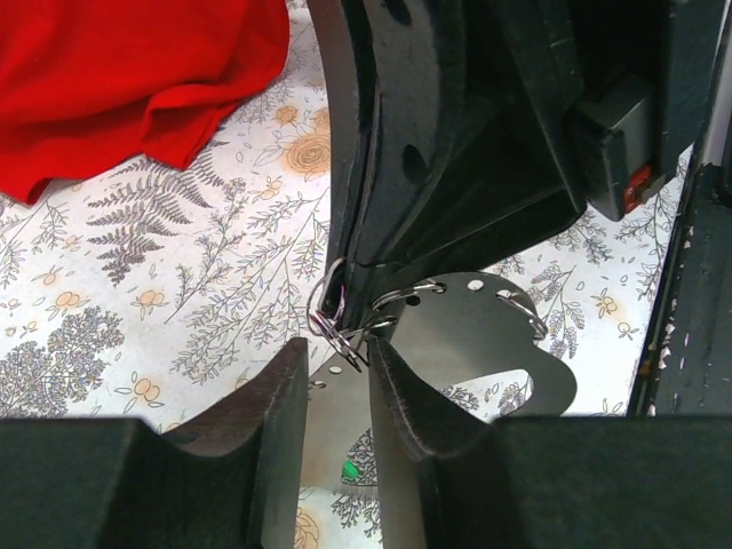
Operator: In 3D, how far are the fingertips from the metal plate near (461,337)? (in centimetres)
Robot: 4 cm
